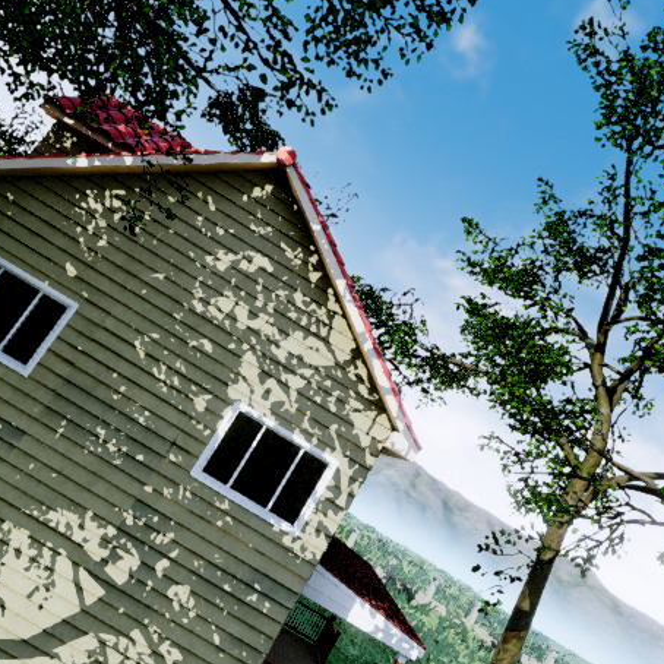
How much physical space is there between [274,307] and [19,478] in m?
4.78

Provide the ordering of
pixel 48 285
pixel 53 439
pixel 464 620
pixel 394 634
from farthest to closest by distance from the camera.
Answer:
pixel 464 620
pixel 394 634
pixel 48 285
pixel 53 439

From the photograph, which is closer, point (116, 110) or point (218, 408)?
point (218, 408)

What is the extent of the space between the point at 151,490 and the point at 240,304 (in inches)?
131

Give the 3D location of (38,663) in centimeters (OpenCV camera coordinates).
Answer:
(-435, 491, 660)

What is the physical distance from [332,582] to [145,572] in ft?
12.6

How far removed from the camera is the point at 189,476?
7381 mm

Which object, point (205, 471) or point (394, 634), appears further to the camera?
point (394, 634)

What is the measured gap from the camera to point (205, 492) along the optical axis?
735 centimetres

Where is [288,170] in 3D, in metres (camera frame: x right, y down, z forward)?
(-0.75, -2.77, 8.33)

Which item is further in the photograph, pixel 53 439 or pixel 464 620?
pixel 464 620

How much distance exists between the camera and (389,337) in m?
32.2

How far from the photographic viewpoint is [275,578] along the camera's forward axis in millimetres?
7188

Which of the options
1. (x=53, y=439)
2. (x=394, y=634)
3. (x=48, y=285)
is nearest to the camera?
(x=53, y=439)

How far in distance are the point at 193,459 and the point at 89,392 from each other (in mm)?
1987

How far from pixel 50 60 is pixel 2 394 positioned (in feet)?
18.7

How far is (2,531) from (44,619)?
1.46 meters

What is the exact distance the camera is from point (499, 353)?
17.3 m

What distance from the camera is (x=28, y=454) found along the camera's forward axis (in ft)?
23.6

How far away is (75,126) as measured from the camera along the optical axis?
28.5 feet

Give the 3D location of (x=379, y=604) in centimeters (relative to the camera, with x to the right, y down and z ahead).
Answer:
(102, 593, 974)

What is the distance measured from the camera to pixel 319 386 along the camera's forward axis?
7.91 meters

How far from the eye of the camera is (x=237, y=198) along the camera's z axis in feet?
27.6
